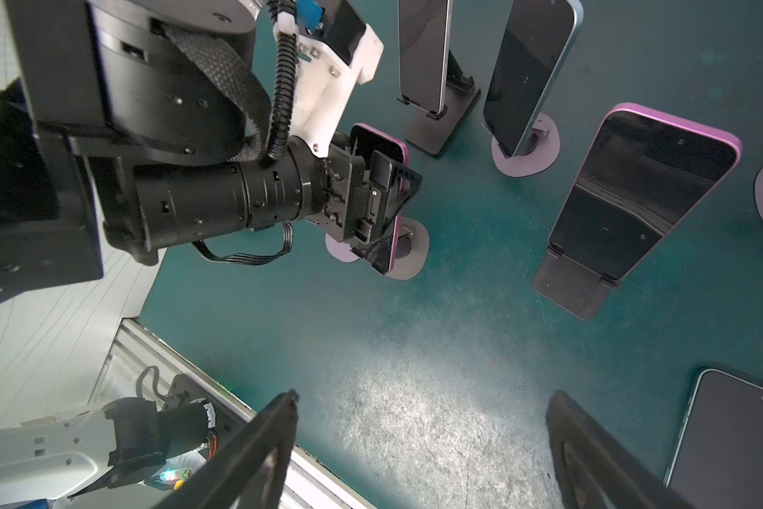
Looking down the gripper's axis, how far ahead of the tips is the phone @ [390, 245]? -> 0.217 meters.
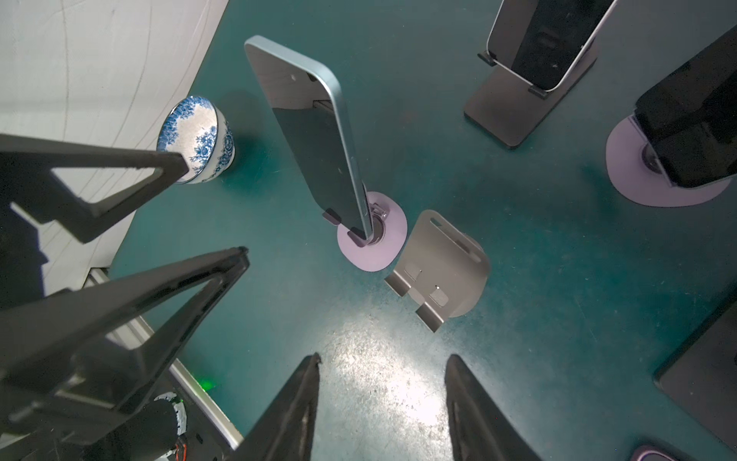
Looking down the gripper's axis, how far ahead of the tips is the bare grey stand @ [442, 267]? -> 0.092 meters.
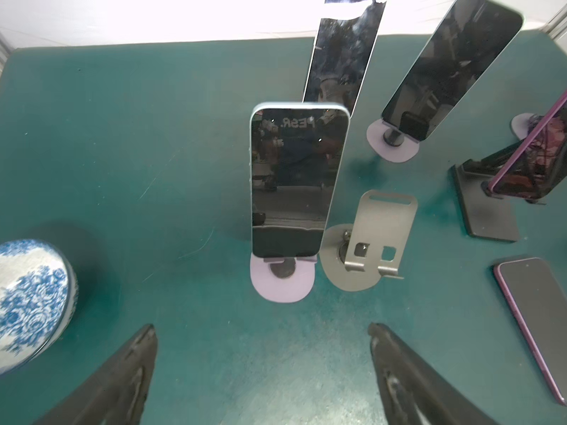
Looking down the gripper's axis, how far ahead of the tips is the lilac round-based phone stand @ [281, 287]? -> 0.159 meters.
